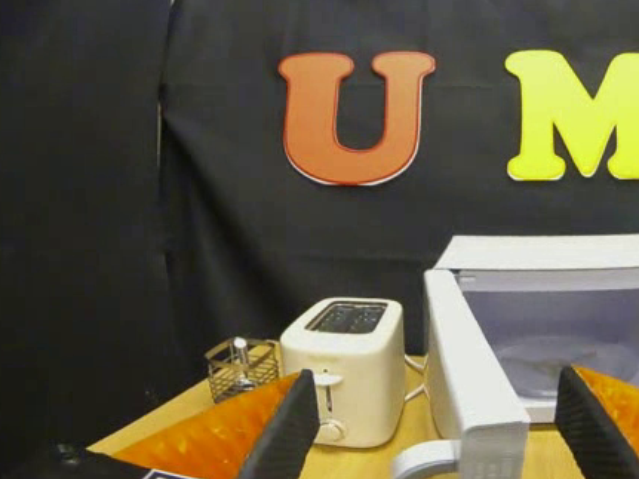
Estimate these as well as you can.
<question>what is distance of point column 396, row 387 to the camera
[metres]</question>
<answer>0.531 m</answer>
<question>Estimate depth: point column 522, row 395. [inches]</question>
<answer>19.9 in</answer>
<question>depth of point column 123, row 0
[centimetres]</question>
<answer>81.0 cm</answer>
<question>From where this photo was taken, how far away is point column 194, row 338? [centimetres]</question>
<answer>101.4 cm</answer>
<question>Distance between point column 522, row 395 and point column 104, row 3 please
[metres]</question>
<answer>1.031 m</answer>
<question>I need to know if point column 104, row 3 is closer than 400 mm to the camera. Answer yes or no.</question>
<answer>no</answer>
